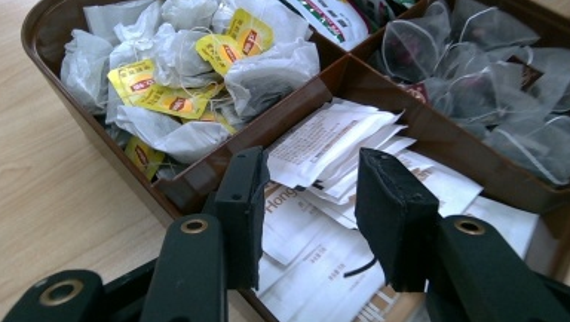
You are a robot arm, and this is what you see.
The distance between the lens and the surface at 156,66 is 156 mm.
The depth of the surface at 306,278 is 135 mm.
The vector from the surface at 161,158 to the surface at 156,66 has a length of 45 mm.
The distance between the lens and the surface at 548,113 is 175 mm.
Checking the surface at 190,181 against the surface at 563,49, the one with less depth is the surface at 190,181.
